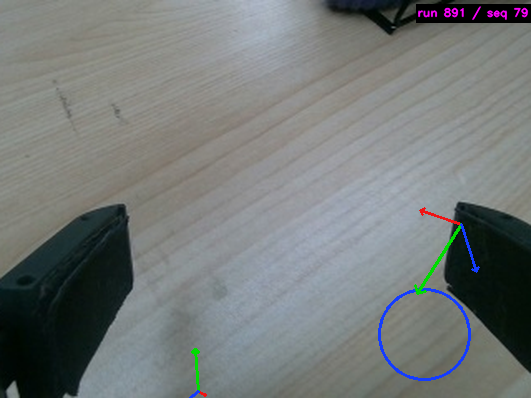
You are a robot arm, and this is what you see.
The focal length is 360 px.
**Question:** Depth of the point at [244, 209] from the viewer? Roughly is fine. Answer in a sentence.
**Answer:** The camera sees the point at [244, 209] at a depth of 15 cm.

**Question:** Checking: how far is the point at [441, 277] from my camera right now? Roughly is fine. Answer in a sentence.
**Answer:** Looking through the camera, the point at [441, 277] is about 14 cm away.

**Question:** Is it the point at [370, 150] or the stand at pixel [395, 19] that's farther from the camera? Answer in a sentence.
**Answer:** Of the point at [370, 150] and the stand at pixel [395, 19], the one with the larger depth is the stand at pixel [395, 19].

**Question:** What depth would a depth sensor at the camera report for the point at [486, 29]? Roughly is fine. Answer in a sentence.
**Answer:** The depth at the point at [486, 29] is 20 cm.

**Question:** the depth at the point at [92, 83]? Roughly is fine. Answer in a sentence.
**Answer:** The range from the camera to the point at [92, 83] is 18 cm.

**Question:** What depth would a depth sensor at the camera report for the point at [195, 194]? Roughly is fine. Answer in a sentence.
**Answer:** In this image, the depth of the point at [195, 194] is roughly 15 cm.

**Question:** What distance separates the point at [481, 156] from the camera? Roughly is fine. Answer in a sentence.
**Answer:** From the lens, the point at [481, 156] is about 17 cm away.

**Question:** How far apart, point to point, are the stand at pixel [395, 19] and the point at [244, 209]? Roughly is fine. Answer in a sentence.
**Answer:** The vector from the stand at pixel [395, 19] to the point at [244, 209] has a length of 14 cm.

